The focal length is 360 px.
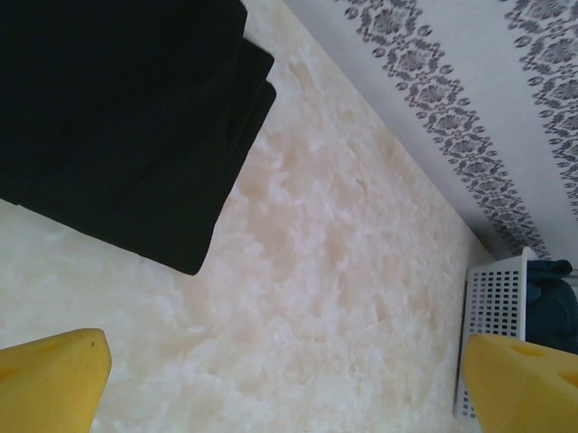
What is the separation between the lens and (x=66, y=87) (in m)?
0.206

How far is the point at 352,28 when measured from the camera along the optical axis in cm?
39.8

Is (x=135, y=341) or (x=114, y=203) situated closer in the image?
(x=114, y=203)

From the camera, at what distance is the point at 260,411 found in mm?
311

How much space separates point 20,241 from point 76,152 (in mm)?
59

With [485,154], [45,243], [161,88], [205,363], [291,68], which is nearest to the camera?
[45,243]

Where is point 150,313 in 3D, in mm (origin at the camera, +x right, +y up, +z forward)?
(-94, -66, 249)

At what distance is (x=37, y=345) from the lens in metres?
0.080

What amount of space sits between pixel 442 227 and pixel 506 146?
0.561 ft

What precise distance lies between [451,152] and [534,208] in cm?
21.6

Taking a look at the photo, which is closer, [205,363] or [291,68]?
[205,363]

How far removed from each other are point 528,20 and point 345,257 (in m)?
0.300

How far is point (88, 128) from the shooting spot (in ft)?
0.687

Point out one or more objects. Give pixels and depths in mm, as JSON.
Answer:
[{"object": "patterned wall", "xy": [452, 90], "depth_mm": 441}]

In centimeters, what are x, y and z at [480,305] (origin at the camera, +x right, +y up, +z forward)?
(35.4, -15.4, 63.1)

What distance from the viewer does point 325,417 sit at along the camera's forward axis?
0.371m

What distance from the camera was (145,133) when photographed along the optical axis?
224 mm

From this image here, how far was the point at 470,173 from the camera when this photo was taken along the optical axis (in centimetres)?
58.1
